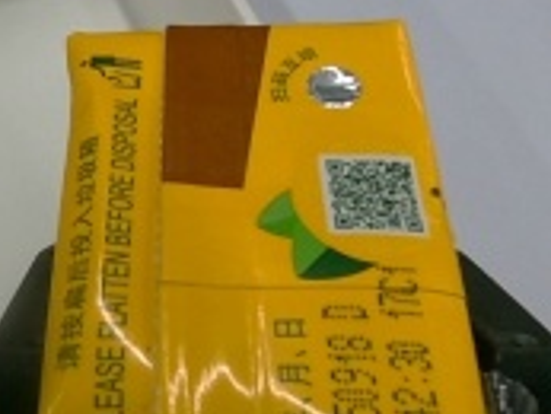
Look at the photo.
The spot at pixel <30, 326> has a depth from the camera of three inches.
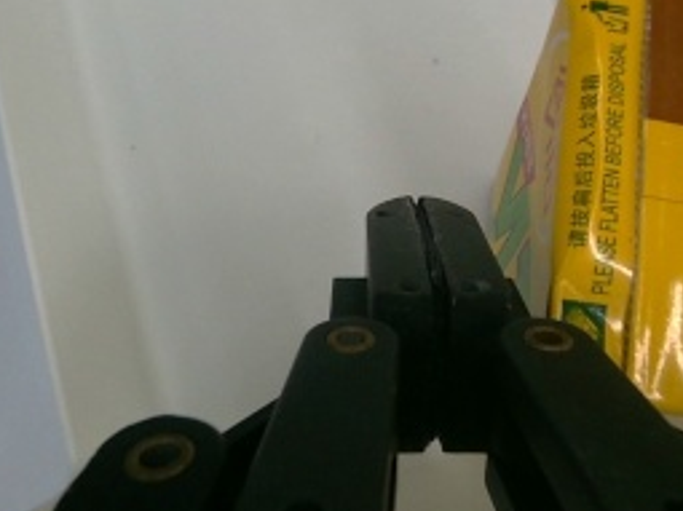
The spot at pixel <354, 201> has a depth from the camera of eight inches.
